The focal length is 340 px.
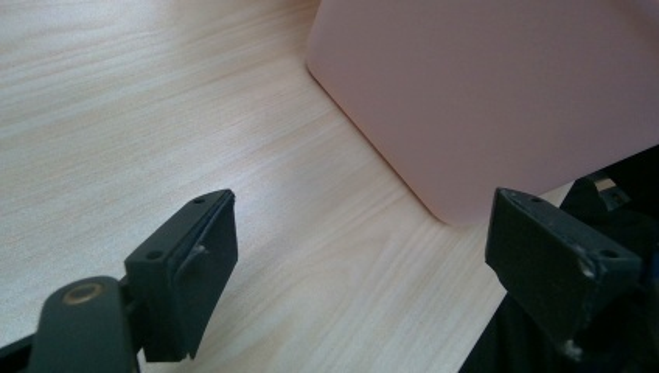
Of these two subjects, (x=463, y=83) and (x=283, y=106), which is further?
(x=283, y=106)

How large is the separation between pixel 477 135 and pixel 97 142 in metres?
0.170

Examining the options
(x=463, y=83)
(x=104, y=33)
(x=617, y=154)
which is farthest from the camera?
(x=104, y=33)

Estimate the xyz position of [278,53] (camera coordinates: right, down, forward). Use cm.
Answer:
(-3.1, -8.2, 20.8)

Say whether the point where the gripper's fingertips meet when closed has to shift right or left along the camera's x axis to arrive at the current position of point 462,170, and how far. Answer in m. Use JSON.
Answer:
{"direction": "right", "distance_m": 0.057}

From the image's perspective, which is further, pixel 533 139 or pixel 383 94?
pixel 383 94

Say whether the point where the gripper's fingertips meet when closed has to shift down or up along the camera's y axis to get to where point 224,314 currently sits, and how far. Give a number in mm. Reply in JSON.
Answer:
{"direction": "down", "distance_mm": 46}

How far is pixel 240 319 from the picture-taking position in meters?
0.141

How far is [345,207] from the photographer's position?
0.183 meters

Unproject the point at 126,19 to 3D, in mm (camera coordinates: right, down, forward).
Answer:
(-107, -88, 177)

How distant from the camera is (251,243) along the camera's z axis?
0.511ft

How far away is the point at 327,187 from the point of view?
18.4 cm

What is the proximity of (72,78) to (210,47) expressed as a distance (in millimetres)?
69

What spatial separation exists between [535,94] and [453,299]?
0.114 metres

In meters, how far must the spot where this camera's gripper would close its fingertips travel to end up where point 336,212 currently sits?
0.067

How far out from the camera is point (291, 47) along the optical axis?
0.215 m

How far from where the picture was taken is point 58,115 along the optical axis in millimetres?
145

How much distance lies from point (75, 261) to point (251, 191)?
0.074m

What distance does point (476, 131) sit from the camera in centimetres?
15.4

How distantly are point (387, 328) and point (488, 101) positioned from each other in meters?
0.115

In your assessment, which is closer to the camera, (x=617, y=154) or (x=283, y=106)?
(x=617, y=154)

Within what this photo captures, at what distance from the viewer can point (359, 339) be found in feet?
0.517

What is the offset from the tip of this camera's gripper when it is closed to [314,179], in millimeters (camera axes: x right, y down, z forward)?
(-18, -11, 69)

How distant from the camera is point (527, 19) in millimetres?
118

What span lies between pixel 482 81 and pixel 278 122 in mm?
104

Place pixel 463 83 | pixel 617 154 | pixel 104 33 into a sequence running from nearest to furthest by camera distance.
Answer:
pixel 617 154
pixel 463 83
pixel 104 33

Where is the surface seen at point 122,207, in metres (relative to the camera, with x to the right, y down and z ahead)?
(-0.087, 0.009, 0.141)
